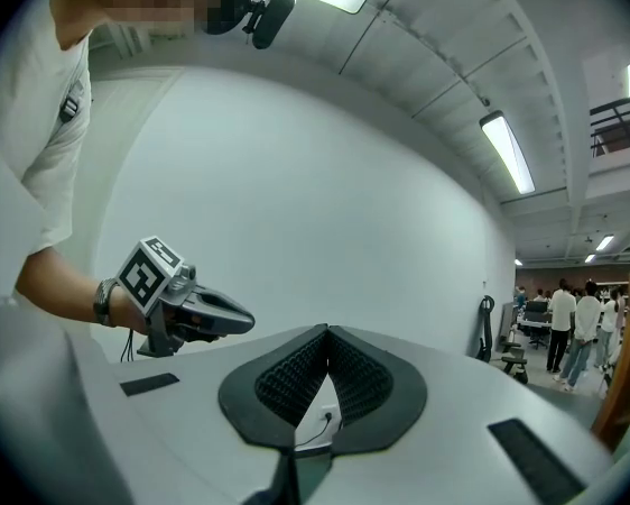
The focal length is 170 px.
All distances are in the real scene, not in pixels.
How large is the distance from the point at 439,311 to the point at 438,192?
36.48 inches

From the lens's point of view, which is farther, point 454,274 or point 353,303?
point 454,274

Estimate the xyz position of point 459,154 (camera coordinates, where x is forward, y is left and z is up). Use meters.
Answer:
(1.279, -1.531, 1.047)

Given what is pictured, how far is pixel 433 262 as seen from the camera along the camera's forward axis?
1.019 meters

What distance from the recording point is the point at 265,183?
2.258 feet

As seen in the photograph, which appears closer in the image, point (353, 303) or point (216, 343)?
point (216, 343)

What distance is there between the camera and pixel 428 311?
987 mm

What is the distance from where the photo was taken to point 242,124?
0.658 meters

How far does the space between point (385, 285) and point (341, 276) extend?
10.90 inches

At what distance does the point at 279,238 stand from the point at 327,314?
15.88 inches

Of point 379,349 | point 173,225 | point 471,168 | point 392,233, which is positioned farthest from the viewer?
point 471,168

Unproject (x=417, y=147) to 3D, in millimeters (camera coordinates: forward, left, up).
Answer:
(1053, -797, 825)

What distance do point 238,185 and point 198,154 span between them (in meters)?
0.239

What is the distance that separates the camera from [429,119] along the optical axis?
41.11 inches

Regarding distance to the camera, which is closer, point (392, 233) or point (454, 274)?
point (392, 233)

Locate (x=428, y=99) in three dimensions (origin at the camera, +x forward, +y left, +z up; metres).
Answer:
(0.864, -0.876, 1.207)

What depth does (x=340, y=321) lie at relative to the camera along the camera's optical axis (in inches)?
30.45

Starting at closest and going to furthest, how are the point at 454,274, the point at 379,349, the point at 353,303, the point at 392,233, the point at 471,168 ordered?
1. the point at 379,349
2. the point at 353,303
3. the point at 392,233
4. the point at 454,274
5. the point at 471,168

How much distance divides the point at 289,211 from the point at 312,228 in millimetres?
123

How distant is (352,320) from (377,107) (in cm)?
143.2

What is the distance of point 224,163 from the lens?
2.081 ft

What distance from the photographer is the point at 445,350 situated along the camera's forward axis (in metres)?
1.062

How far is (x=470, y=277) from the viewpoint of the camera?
1216 mm
